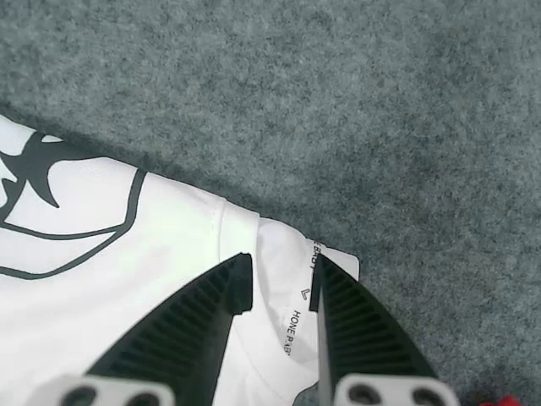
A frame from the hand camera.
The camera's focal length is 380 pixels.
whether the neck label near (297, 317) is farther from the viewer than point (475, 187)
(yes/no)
No.
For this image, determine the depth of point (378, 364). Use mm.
84 millimetres or so.
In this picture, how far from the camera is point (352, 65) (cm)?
20.1 centimetres.
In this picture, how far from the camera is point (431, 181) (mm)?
Roughly 210 millimetres.
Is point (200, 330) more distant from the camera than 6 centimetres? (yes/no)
Yes.
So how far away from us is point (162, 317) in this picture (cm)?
Depth: 9.7 centimetres.
